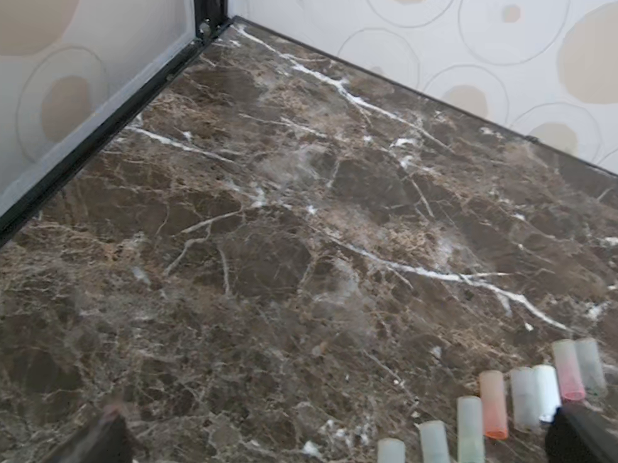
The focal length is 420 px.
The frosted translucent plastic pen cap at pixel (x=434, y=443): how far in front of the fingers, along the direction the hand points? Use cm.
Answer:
approx. 9.9 centimetres
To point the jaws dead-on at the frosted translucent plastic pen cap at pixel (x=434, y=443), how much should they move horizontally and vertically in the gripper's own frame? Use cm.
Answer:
5.6 centimetres right, 14.5 centimetres down
